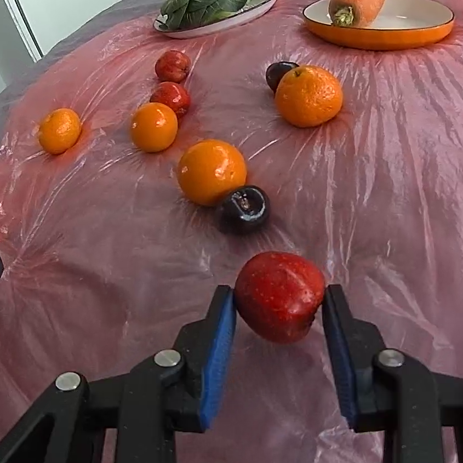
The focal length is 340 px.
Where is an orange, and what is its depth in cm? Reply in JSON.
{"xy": [212, 169], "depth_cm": 18.0}
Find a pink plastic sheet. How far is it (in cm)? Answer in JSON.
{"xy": [453, 196], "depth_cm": 15.4}
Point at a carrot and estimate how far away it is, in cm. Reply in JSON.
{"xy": [359, 1], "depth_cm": 28.5}
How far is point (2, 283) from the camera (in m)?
0.178
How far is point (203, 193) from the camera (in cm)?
18.3
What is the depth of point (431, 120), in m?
0.194
